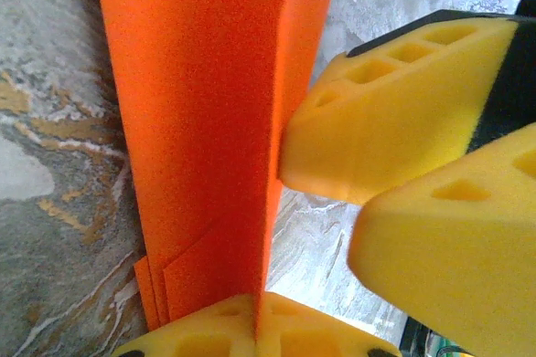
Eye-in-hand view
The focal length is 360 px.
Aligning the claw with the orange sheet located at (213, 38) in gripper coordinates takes 8mm to the left and 66mm up.
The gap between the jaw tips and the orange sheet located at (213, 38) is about 67mm.
